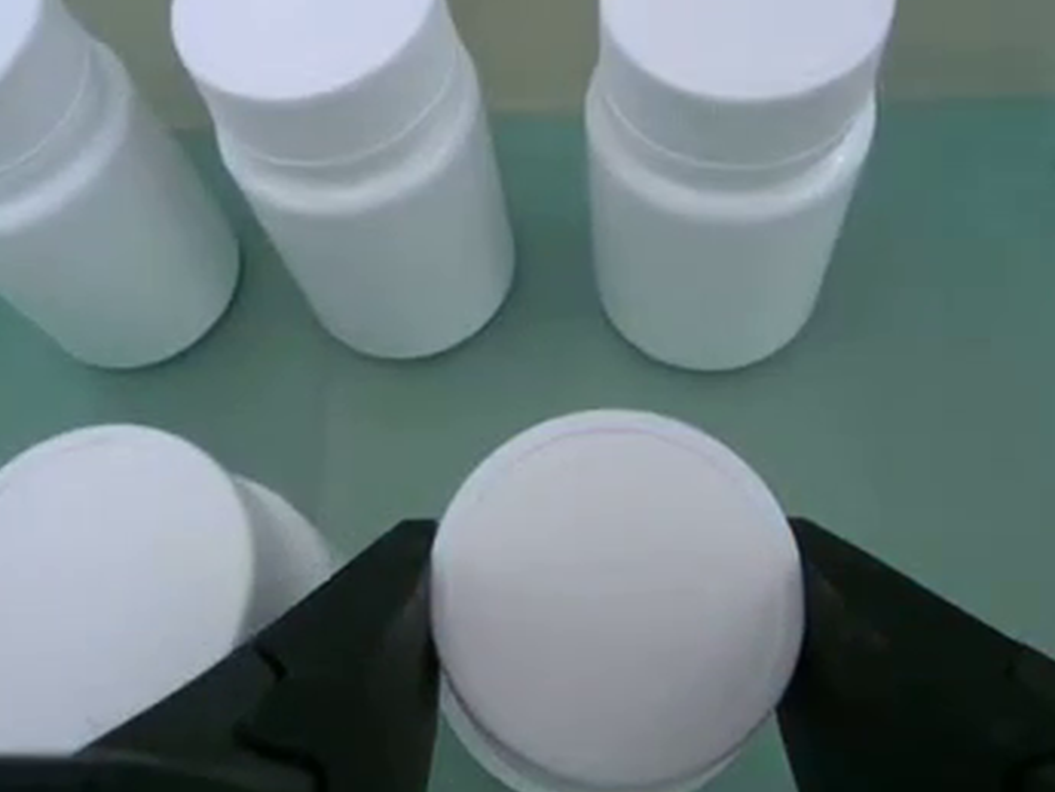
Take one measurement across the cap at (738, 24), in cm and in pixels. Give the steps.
True span ≈ 3.3 cm
Edge pixels: (601, 16), (885, 33)
Span in the image = √((885 − 601)² + (33 − 16)²) = 285 px
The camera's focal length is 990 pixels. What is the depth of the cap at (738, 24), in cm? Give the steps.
Depth = focal length × true span ÷ span in the image = 990 × 3.3 ÷ 285 = 11.5 cm
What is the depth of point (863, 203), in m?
0.18
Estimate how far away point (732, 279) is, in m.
0.14
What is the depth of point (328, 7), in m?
0.12
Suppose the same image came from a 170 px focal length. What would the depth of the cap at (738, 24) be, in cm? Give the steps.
Depth = focal length × true span ÷ span in the image = 170 × 3.3 ÷ 285 = 2.0 cm
